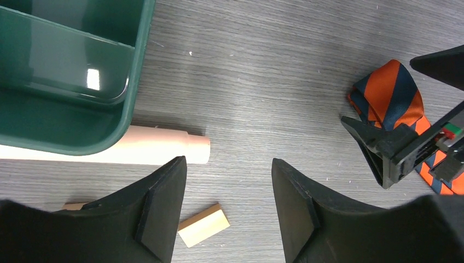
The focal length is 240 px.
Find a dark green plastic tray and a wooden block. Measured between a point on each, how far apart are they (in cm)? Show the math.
Dark green plastic tray: pixel (73, 42), depth ≈ 18.2 cm
Wooden block: pixel (208, 223), depth ≈ 24.6 cm
Offset across the image ≈ 19.2 cm
Depth offset = 24.6 - 18.2 = 6.4 cm
Total distance = sqrt(offset across the image^2 + depth offset^2) = sqrt(19.2^2 + 6.4^2) = 20.2 cm
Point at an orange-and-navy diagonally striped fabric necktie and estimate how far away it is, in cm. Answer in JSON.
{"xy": [384, 97], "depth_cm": 22.0}
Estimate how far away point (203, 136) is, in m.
0.230
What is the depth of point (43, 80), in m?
0.185
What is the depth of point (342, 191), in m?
0.295
